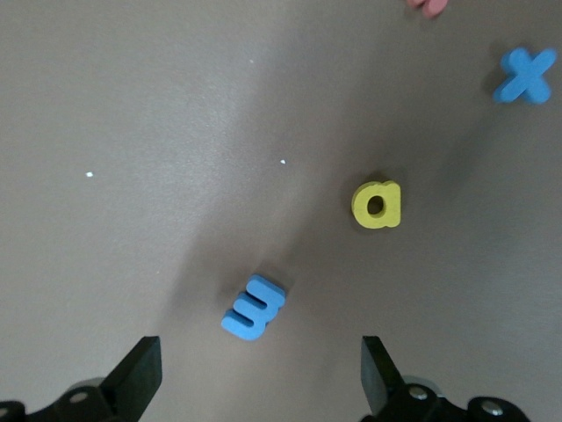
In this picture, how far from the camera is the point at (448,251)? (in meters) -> About 0.19 meters.
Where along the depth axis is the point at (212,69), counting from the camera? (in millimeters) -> About 171 millimeters.
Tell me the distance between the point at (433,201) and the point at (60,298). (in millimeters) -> About 222 millimeters.
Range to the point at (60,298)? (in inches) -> About 8 inches.
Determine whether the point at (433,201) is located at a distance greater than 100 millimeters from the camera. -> Yes.
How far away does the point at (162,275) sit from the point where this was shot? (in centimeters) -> About 20 centimeters.
